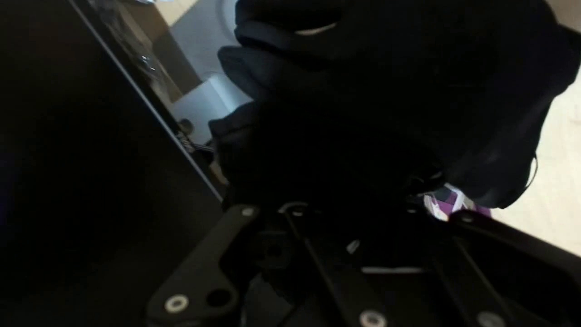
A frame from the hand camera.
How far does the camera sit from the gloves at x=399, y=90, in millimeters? 136
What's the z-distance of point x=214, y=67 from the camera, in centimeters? 49.1
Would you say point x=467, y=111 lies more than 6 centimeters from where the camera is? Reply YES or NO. YES
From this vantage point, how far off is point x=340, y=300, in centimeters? 7.5
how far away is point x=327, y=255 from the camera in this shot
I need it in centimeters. 9.4
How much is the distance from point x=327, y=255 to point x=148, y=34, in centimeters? 52.7
